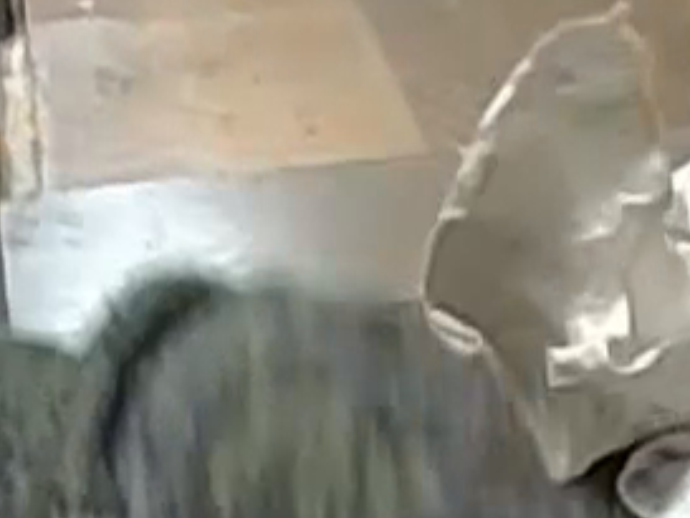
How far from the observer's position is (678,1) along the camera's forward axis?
105.6cm

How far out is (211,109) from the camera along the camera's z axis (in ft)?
3.158

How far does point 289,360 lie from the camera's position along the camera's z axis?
1.240 ft

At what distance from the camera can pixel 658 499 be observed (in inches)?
19.44

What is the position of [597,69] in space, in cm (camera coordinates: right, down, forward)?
(6.0, -4.5, 43.9)

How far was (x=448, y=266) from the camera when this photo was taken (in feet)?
1.625

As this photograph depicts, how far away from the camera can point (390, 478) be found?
1.186 feet

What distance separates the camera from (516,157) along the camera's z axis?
468mm

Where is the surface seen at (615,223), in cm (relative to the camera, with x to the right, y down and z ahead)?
(6.8, -0.9, 46.2)

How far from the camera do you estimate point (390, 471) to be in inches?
14.19

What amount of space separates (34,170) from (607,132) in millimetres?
517

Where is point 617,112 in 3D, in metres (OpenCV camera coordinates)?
(0.065, -0.035, 0.444)

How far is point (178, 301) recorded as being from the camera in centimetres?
40.0
